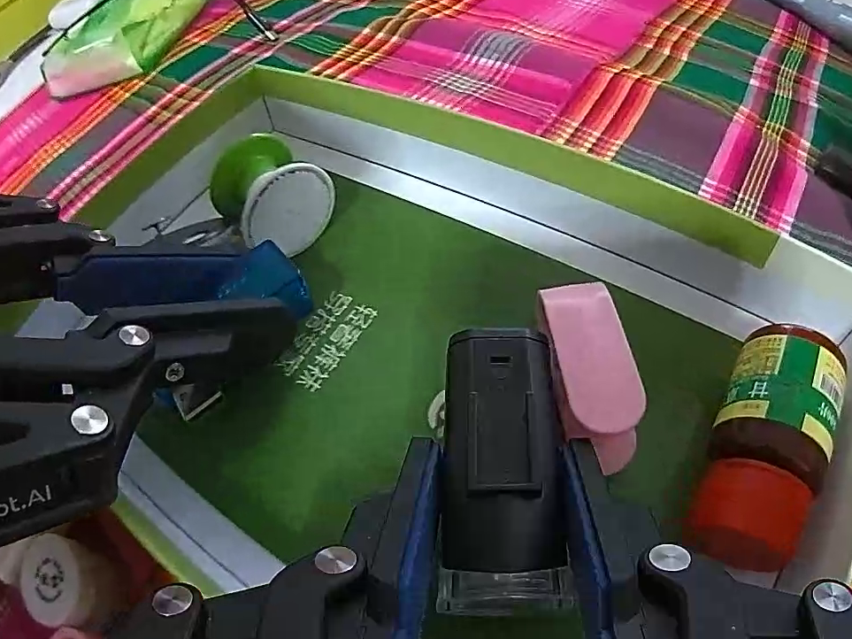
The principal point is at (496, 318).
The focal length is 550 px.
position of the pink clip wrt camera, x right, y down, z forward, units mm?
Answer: 22, 11, 120
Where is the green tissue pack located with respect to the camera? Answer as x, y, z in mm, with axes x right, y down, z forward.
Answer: -231, -187, 245
